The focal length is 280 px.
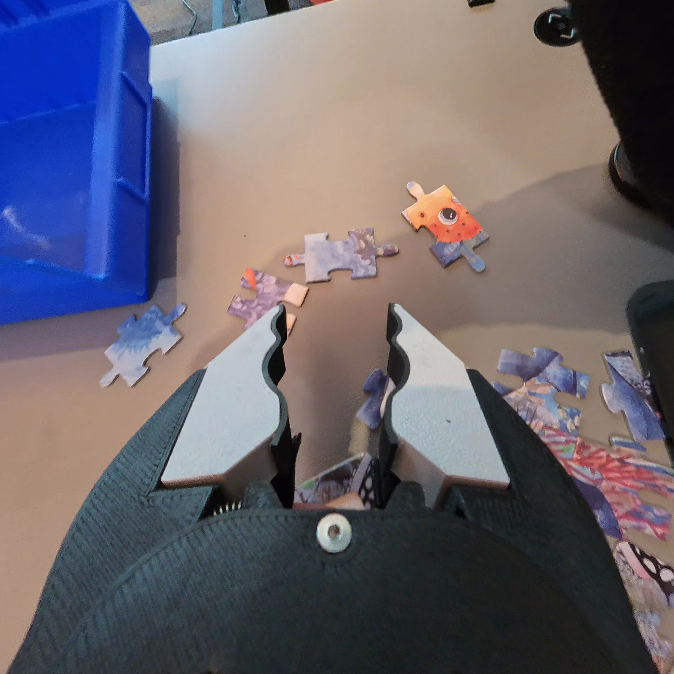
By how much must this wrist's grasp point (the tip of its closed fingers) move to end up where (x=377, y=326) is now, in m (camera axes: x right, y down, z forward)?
(0.025, 0.009, 0.025)

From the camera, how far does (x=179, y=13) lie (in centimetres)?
134.3

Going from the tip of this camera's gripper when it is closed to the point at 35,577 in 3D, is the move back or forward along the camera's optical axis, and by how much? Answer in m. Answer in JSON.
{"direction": "forward", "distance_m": 0.021}

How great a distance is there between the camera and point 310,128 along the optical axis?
0.689 ft

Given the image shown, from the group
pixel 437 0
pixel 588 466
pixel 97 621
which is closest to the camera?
pixel 97 621

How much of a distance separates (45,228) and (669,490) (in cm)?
43.4

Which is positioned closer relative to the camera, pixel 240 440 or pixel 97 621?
pixel 97 621

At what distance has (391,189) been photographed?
19.3cm

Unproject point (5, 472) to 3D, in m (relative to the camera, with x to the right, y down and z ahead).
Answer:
(-0.221, 0.090, 0.188)

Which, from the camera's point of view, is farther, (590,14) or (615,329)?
(615,329)

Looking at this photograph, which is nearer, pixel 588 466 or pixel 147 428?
pixel 147 428

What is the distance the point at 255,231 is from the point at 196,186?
0.207 ft

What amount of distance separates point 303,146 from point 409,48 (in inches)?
4.32

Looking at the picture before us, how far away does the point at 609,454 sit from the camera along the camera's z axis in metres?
0.148

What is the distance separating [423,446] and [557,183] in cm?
20.5

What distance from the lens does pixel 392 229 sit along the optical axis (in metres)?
0.188

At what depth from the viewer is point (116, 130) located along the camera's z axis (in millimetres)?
166

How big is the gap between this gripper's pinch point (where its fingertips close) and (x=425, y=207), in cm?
9.7

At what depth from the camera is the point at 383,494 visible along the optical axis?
0.514 ft

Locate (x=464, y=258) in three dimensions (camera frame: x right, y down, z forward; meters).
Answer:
(0.080, -0.049, 0.177)

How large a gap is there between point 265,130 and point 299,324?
0.507 ft

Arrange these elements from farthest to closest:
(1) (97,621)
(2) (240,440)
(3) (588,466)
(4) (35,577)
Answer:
1. (4) (35,577)
2. (3) (588,466)
3. (2) (240,440)
4. (1) (97,621)

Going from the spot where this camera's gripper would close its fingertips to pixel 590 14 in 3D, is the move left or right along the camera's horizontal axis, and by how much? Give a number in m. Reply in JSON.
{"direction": "right", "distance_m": 0.065}

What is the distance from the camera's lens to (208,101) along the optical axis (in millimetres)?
227

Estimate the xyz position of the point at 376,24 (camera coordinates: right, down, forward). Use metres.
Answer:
(0.031, -0.244, 0.220)

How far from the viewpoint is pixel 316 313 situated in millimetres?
183

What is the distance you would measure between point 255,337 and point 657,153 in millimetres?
146
